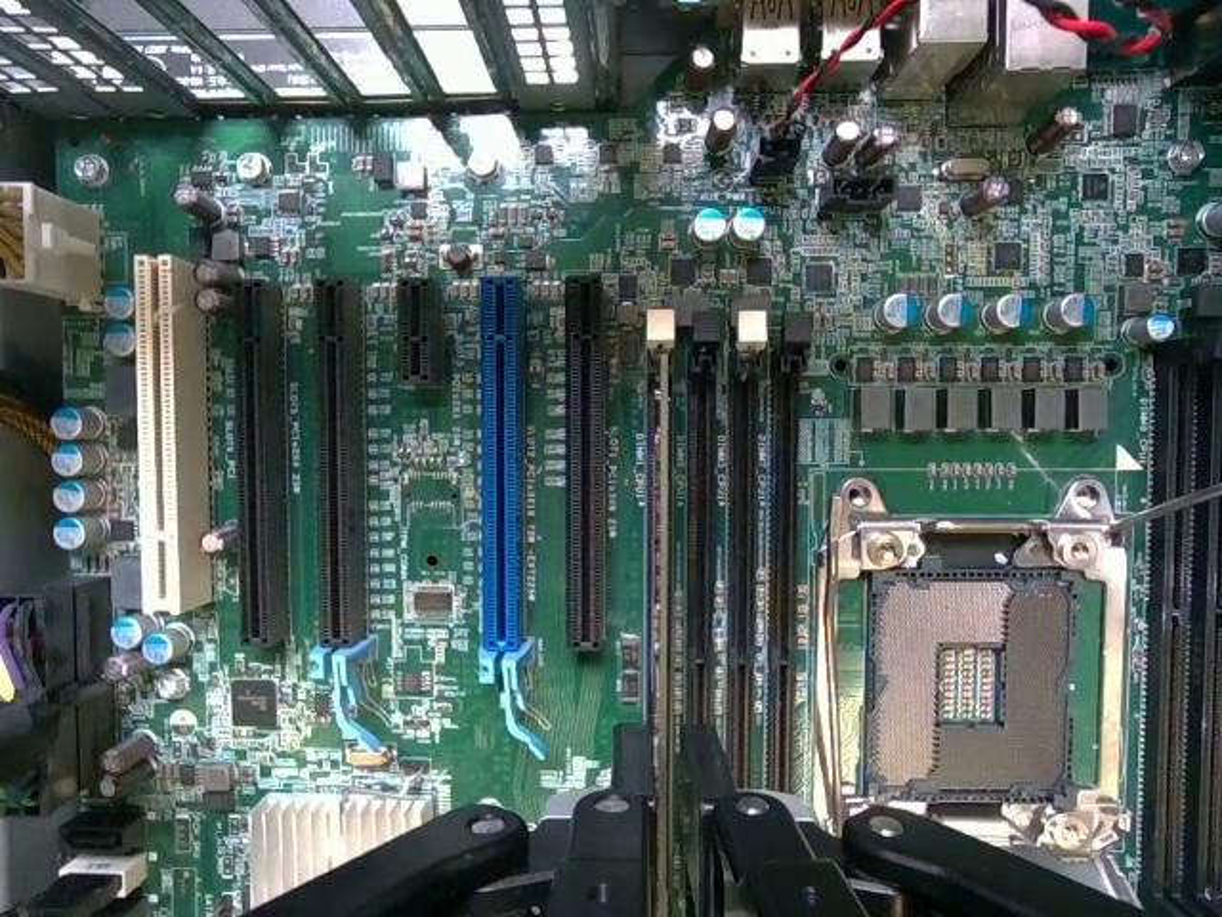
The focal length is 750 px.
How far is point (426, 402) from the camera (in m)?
0.191
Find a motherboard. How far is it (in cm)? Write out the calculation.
Pixel: (524, 434)
Endpoints: (59, 495), (1151, 468)
Apparent size = √((1151 - 59)² + (495 - 468)²) = 1092 px
True size ≈ 27.2 cm
Distance = focal length · true size / apparent size = 750 · 27.2 / 1092 = 18.7 cm
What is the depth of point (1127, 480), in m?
0.185
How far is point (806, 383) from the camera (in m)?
0.187
